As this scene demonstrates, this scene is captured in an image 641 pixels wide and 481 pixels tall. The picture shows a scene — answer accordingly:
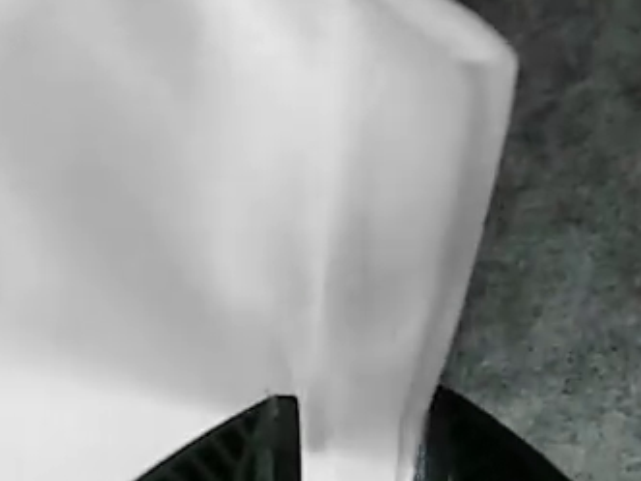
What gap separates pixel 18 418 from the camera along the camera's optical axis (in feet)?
0.435

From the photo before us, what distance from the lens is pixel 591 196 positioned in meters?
0.118

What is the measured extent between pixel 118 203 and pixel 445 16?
4.9 cm

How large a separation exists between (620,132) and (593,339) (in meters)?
0.031

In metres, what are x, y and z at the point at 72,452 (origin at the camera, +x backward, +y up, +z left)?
(-0.133, -0.032, 0.038)

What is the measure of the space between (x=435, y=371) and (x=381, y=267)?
1.9 cm

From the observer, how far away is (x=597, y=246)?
0.121 meters

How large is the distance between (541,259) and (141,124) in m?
0.057

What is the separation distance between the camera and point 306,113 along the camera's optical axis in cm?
11.3

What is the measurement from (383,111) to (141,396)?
0.055 metres

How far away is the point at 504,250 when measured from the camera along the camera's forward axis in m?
0.121

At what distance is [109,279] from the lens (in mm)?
122

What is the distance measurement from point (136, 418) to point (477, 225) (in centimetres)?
5.8

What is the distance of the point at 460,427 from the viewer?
0.117 metres

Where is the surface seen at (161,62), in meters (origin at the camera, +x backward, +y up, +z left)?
(-0.112, 0.022, 0.020)

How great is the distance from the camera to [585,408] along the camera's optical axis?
0.431 feet

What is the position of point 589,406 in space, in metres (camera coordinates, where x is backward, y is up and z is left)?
(-0.131, -0.025, -0.041)

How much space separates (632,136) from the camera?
115 mm
